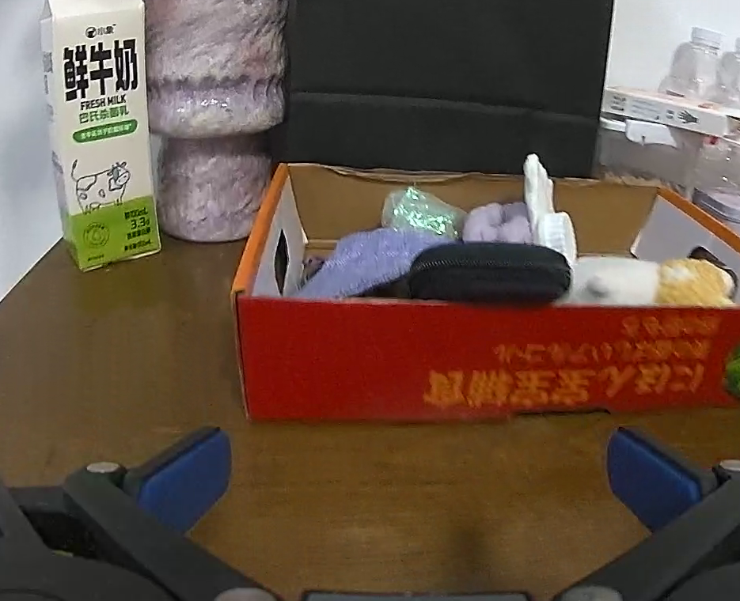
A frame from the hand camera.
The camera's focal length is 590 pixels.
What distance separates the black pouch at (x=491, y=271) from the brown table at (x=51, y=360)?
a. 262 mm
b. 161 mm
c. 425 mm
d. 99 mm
a.
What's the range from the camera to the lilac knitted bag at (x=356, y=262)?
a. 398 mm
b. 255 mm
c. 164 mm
a.
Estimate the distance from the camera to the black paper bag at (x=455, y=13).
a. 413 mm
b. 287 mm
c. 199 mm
a.
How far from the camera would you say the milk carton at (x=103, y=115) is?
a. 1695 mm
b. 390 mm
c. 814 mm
b.
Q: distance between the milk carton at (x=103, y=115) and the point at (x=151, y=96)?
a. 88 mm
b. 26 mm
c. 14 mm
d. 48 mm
d.
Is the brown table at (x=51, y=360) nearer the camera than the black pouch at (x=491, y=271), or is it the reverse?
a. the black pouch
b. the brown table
a.
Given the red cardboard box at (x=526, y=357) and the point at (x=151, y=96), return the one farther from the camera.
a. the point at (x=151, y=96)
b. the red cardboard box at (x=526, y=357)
a.
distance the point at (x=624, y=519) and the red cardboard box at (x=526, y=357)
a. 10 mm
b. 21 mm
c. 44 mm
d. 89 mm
d.
